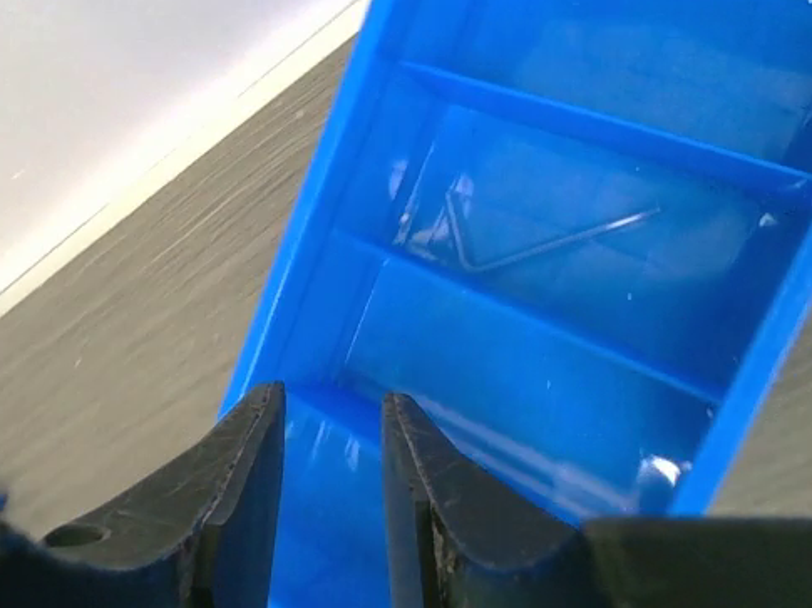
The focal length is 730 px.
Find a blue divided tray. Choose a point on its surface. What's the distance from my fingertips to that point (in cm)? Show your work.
Where the fingertips would meet: pixel (327, 404), depth ≈ 14.9 cm
Blue divided tray: pixel (637, 81), depth ≈ 32.5 cm
Ahead = object depth - fingertip depth = 32.5 - 14.9 = 17.6 cm
Right of the fingertips ≈ 13.6 cm
Down from the fingertips ≈ -12.6 cm
Total distance = √(ahead² + right² + down²) = √(17.6² + 13.6² + (-12.6)²) = 25.6 cm
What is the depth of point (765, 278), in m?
0.29
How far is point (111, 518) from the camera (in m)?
0.08
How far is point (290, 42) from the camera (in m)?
0.42
